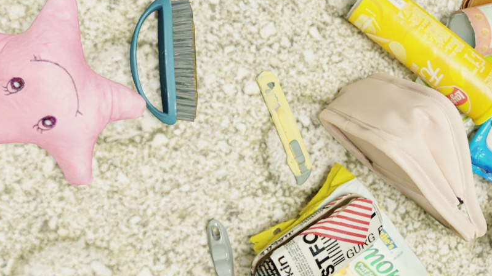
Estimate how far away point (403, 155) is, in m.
0.63
